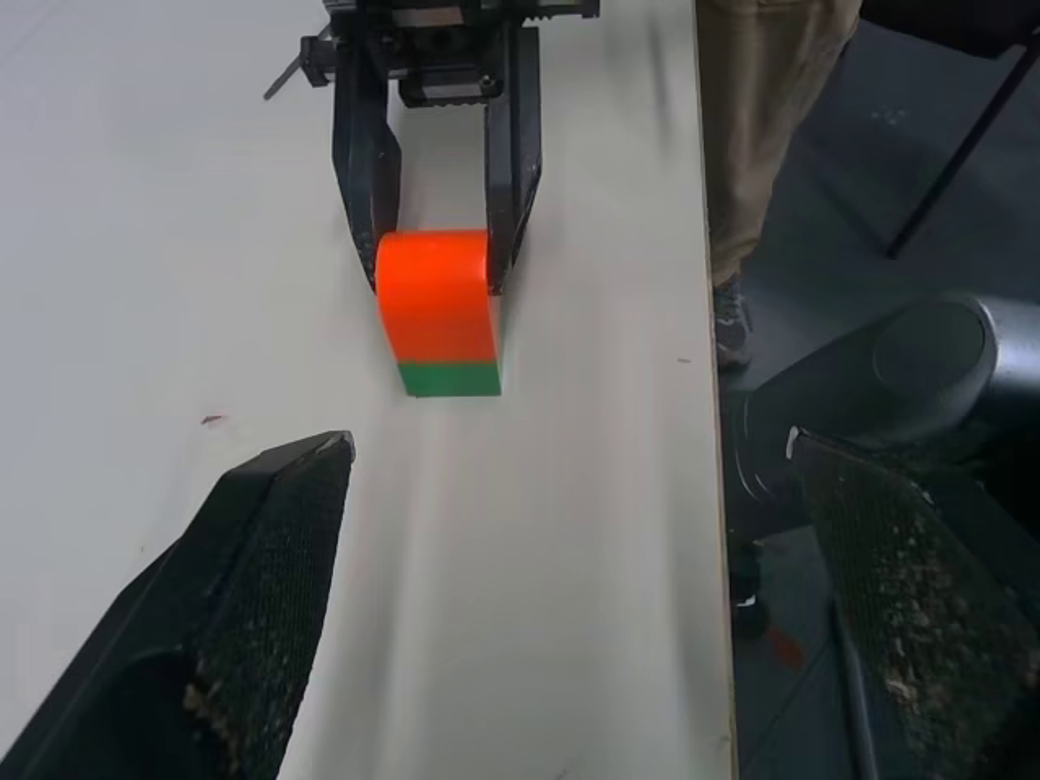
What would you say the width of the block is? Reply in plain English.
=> About 3.2 centimeters, judging by the image.
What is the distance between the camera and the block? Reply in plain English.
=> I'd estimate 17.6 centimeters.
